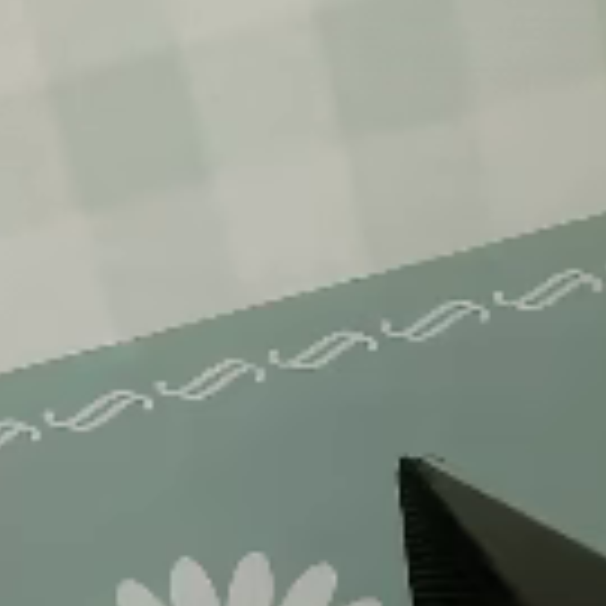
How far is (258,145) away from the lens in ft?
1.021

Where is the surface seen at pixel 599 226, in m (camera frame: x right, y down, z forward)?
(0.087, -0.022, 0.328)

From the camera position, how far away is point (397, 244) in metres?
0.321

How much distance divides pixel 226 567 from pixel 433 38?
169 millimetres

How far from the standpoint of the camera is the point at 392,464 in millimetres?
332

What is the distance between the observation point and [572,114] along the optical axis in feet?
1.052

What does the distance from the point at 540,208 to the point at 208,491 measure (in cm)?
13.0

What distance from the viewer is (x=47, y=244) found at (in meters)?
0.309

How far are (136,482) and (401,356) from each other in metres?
0.088

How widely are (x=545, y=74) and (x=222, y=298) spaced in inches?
4.44

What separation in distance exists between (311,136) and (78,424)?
10.9 centimetres

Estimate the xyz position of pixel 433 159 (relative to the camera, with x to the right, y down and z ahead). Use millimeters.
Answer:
(37, -42, 318)

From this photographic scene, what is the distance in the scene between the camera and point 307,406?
32.6 cm

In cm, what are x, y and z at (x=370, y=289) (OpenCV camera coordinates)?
(2.0, -0.4, 32.2)

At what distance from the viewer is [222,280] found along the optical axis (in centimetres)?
31.7

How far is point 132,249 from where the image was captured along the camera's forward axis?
1.023ft

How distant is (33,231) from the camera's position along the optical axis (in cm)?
30.7

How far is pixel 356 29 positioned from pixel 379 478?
133 mm
